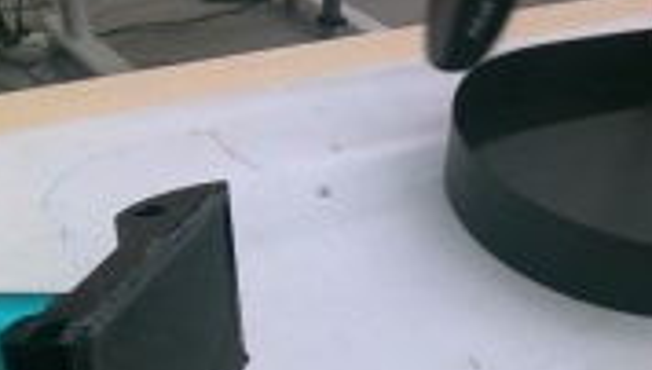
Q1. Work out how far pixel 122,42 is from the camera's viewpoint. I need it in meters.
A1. 1.949 meters

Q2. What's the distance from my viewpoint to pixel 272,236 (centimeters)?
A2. 28.8 centimeters

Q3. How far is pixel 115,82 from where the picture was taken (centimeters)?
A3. 39.0 centimeters

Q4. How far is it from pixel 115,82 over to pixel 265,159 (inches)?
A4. 3.9 inches

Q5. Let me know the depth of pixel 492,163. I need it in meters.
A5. 0.328 meters

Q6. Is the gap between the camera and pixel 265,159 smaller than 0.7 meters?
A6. yep

